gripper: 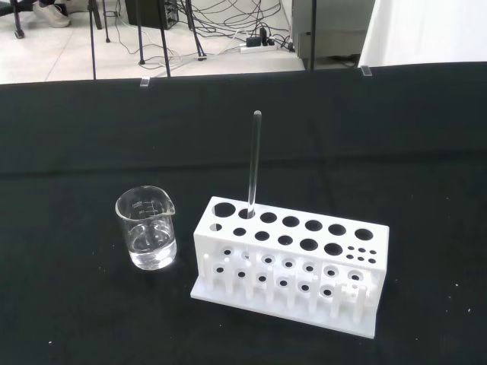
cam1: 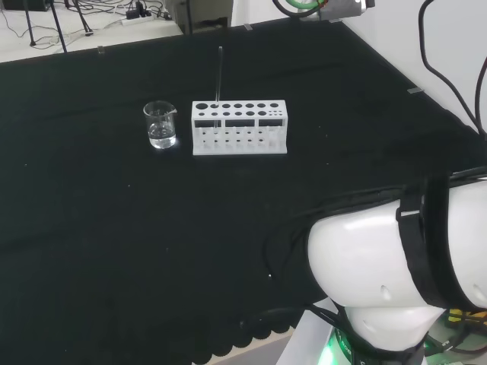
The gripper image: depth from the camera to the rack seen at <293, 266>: 55.7cm
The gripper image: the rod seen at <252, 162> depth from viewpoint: 52.4cm
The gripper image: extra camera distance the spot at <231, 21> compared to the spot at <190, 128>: 231.4cm
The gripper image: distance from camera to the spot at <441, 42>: 130.6cm
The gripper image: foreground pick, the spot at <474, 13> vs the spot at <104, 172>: the spot at <104, 172>
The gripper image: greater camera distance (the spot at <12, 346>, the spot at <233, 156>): the spot at <233, 156>
